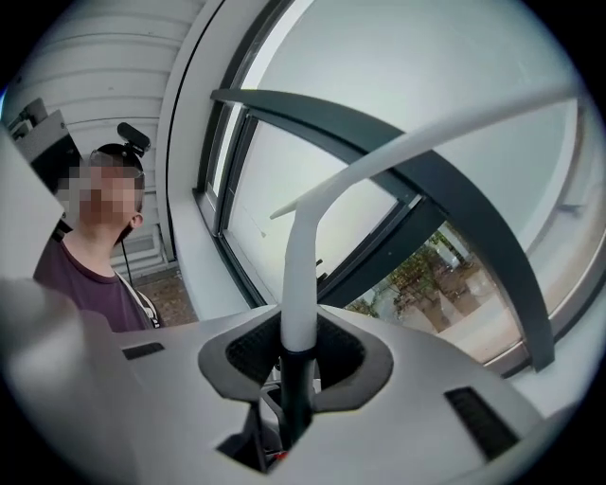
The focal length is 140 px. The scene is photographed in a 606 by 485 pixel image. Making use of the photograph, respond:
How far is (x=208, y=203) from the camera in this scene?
119.5 centimetres

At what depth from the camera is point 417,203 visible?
0.254 m

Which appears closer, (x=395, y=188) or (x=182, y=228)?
(x=395, y=188)

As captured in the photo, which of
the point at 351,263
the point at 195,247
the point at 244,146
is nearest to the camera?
the point at 351,263

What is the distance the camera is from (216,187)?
1.154 m

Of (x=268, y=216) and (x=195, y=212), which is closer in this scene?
(x=268, y=216)

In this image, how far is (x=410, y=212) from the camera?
0.883 ft

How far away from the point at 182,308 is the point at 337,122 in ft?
7.032

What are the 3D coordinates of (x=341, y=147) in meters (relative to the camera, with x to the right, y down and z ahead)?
(0.104, -0.238, 0.326)

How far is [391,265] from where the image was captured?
1.050 ft

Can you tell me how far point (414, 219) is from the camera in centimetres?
26.8

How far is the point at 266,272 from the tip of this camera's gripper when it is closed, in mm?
724

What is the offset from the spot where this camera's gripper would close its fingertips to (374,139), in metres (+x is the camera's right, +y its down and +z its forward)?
(0.161, -0.263, 0.141)

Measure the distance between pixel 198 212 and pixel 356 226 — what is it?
4.190 feet

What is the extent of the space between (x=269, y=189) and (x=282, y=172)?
4.41 inches

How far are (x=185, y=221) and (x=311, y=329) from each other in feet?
4.241

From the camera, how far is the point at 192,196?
119.1 cm

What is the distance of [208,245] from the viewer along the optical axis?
36.63 inches

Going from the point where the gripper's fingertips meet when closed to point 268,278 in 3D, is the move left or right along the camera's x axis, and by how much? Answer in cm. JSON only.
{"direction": "left", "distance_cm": 18.0}

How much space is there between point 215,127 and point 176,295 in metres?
1.902

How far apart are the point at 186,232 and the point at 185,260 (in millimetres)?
255

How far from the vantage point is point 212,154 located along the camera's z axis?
105.3 cm

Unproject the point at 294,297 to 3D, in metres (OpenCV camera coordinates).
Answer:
(-0.005, 0.041, 0.096)

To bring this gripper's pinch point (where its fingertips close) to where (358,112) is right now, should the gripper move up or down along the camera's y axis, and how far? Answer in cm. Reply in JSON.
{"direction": "up", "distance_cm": 34.1}

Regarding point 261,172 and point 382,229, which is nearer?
point 382,229

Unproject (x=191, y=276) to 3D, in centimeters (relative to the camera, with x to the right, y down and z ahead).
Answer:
(-64.9, 21.8, 71.9)

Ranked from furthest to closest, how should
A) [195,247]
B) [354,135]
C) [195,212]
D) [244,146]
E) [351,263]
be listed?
[195,212] > [195,247] > [244,146] > [351,263] > [354,135]
